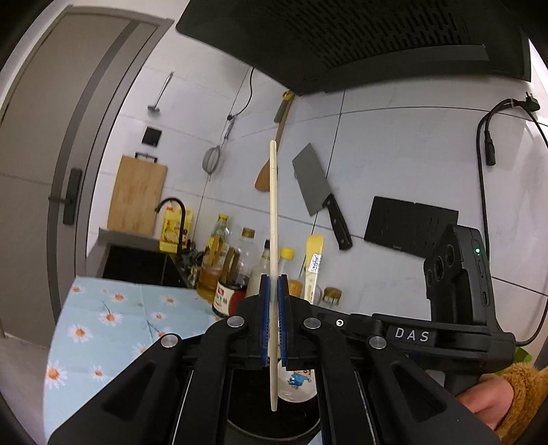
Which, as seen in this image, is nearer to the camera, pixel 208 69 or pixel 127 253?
pixel 127 253

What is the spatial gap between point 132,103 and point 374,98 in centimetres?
106.2

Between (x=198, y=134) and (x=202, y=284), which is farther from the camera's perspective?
(x=198, y=134)

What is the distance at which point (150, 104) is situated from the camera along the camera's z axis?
0.80 meters

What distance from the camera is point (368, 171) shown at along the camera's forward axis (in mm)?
397

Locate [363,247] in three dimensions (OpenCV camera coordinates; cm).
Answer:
(17.1, 3.6, 38.4)

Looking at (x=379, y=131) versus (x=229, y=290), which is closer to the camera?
(x=379, y=131)

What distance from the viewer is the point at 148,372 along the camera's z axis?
51mm

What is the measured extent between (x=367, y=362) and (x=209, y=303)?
62.0 centimetres

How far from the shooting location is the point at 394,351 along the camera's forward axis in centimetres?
5.7

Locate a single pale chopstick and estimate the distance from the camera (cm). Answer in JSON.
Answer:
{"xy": [272, 219], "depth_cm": 14.2}

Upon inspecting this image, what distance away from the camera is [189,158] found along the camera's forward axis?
3.295 feet

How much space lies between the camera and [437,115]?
0.28 m

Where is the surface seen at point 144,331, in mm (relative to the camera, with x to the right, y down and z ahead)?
(-285, 223, 357)

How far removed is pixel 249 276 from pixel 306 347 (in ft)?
1.58

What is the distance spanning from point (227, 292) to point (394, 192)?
46.0 centimetres

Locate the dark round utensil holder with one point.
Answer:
(274,427)

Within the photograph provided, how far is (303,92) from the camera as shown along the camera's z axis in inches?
22.22

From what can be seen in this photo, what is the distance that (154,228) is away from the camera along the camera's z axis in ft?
3.14
